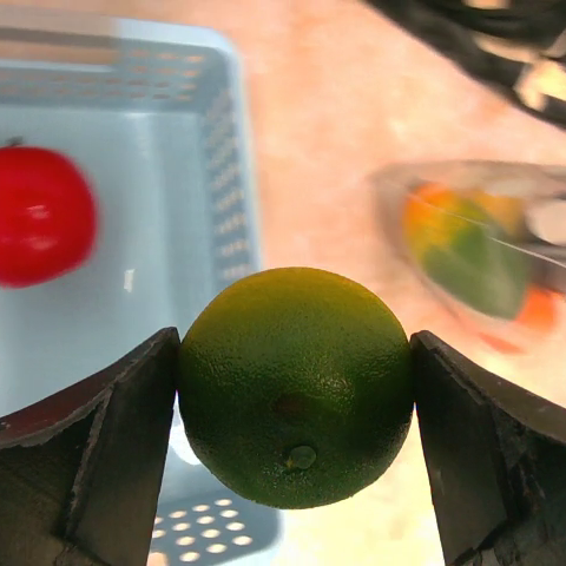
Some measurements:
Left or right: which way does the dark red toy apple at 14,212 travel to reach the food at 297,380 in this shot?
=> right
Suppose the dark red toy apple doesn't move. Would the food have to travel farther from the camera or closer to the camera to reach it?
=> farther
Taking the basket at 140,100 as the fixed target, in which direction, right or left, must the food travel within the frame?
=> left
hey, quick one: if someone slid the basket at 140,100 over to the food, would it be getting closer to the camera or farther from it?
=> closer
To put the basket at 140,100 at the dark red toy apple, which way in the frame must it move? Answer with up or down.
=> down
is the food down or up from the dark red toy apple in the photo? one word answer
=> down
Suppose the fingers open to 4.5 cm. Is the food narrow enough to slip between them?
=> No.
